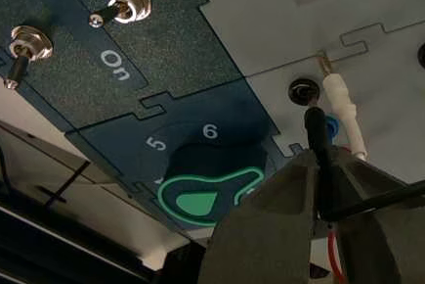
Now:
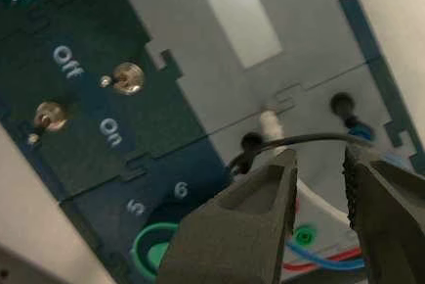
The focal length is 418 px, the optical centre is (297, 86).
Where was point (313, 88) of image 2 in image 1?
[397, 30]
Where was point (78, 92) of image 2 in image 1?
[62, 15]
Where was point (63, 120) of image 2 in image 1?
[49, 49]
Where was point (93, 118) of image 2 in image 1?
[88, 48]
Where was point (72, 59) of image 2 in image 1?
out of view
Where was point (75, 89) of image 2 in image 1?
[57, 11]
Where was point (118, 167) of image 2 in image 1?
[130, 104]
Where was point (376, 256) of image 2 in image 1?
on the gripper
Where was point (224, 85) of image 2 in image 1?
[268, 18]
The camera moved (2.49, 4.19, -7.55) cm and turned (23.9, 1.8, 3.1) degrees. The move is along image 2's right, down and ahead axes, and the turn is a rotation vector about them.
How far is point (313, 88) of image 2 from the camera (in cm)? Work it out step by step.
In image 1: (397, 30)
Lens distortion: small
With the camera's turn undone = (397, 30) rotated by (-23.9, -1.8, -3.1) degrees = (387, 202)
Parallax in y = 202 − 88 = 114 px
Pixels from centre = 202 − 86 = 116 px
Depth = (focal length × move down − pixels from centre × move ahead) ÷ parallax = (418 × 4.19 − 116 × (-7.55)) ÷ 114 = (1751.42 − (-875.8)) ÷ 114 = 2627.22 ÷ 114 = 23.0 cm
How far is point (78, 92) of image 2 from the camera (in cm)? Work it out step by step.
In image 1: (62, 15)
Lens distortion: small
With the camera's turn undone = (62, 15) rotated by (-23.9, -1.8, -3.1) degrees = (40, 207)
Parallax in y = 207 − 92 = 115 px
Pixels from centre = 207 − 86 = 121 px
Depth = (focal length × move down − pixels from centre × move ahead) ÷ parallax = (418 × 4.19 − 121 × (-7.55)) ÷ 115 = (1751.42 − (-913.55)) ÷ 115 = 2664.97 ÷ 115 = 23.2 cm
